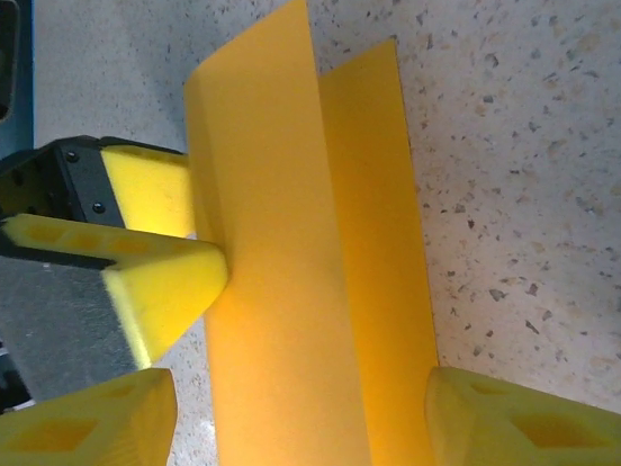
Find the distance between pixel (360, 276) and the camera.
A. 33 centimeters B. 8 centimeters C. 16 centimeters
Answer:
C. 16 centimeters
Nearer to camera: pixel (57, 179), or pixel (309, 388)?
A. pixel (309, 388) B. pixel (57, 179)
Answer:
A. pixel (309, 388)
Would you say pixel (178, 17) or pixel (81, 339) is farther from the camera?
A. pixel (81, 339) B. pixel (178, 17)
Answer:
B. pixel (178, 17)
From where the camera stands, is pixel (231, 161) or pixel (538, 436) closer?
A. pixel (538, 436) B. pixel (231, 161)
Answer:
A. pixel (538, 436)
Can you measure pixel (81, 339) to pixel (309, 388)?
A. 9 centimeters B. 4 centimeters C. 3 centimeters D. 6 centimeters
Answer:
D. 6 centimeters
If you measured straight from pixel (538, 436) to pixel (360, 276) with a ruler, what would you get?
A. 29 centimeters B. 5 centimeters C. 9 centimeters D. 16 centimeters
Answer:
C. 9 centimeters
